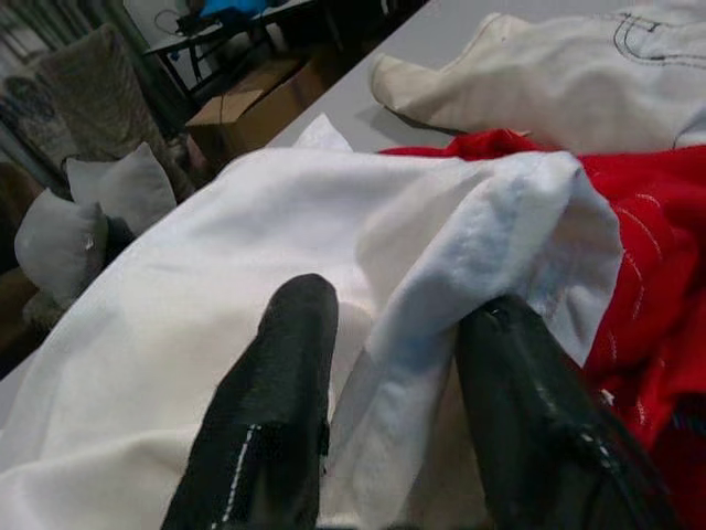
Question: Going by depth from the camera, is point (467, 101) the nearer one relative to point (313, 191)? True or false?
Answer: False.

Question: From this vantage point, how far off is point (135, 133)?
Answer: 1.050 metres.

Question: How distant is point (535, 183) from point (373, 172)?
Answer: 0.071 metres.

